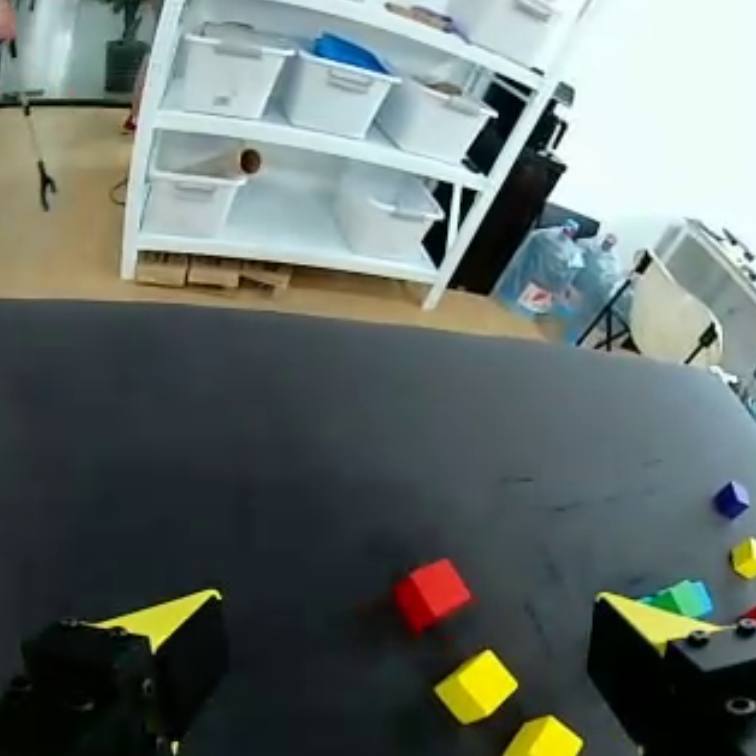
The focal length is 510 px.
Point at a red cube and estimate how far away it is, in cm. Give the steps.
Position in the image: (434, 591)
Edges: (399, 612), (459, 576)
Span in pixels = sqrt((459 - 399)^2 + (612 - 576)^2) = 70 px
Actual span ≈ 4.2 cm
Depth = focal length * actual span / span in pixels = 510 * 4.2 / 70 = 30.6 cm
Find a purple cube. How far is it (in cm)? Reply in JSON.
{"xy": [733, 501], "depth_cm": 50.4}
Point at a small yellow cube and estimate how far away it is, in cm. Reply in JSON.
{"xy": [749, 559], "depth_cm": 44.1}
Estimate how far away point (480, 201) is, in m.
1.599
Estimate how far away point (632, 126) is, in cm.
205.6
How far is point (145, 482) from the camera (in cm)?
27.8
